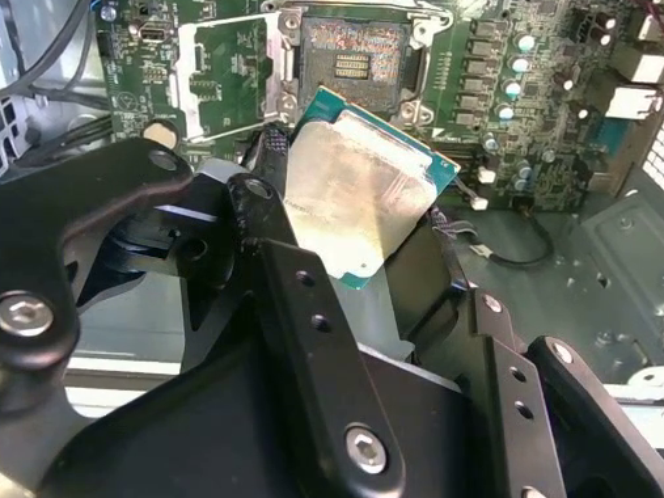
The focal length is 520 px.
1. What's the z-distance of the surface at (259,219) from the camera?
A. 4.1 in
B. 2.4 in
A
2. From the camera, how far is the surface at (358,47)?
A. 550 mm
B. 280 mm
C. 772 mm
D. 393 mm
B
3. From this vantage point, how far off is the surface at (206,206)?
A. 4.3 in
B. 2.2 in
A
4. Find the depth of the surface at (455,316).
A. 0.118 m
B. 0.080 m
A
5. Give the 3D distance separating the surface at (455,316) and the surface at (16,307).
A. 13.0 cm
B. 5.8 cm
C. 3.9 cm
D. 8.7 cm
D
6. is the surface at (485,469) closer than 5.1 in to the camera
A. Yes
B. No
A
